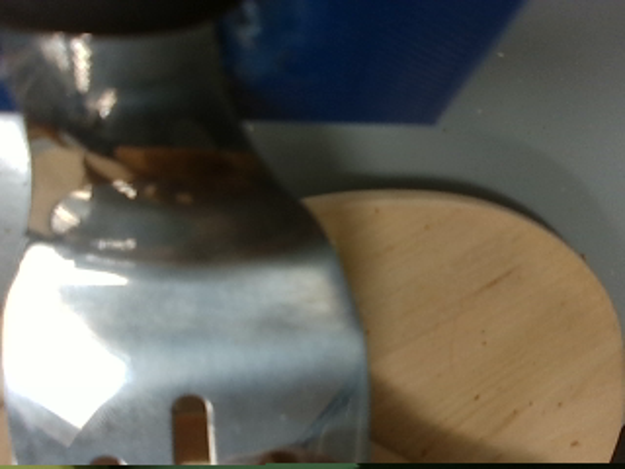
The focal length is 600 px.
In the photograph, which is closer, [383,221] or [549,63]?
[383,221]

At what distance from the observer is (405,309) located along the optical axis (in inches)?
4.45

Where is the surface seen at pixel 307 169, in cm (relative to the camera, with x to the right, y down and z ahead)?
(-0.3, -1.3, 12.0)

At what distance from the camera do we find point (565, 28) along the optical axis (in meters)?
0.126

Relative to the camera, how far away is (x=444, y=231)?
0.363ft

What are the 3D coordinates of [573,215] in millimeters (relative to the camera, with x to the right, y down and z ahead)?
(58, -4, 139)

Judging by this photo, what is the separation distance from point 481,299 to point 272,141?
0.168 feet

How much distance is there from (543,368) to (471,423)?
0.061ft

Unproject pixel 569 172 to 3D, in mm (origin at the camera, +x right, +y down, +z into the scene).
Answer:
(56, -13, 136)

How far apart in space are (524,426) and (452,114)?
0.068 meters

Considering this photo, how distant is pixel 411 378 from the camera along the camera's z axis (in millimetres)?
117

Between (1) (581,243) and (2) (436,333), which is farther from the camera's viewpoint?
(1) (581,243)

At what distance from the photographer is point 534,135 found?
0.131m

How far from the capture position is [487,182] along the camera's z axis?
13.1cm

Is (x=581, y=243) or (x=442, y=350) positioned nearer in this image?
(x=442, y=350)

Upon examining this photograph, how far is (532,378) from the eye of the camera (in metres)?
0.124

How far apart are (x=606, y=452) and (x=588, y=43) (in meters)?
0.090

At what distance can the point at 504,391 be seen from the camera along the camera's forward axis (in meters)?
0.123

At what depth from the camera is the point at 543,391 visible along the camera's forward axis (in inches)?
4.95

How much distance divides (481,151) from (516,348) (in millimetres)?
42

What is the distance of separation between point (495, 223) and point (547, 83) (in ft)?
0.123
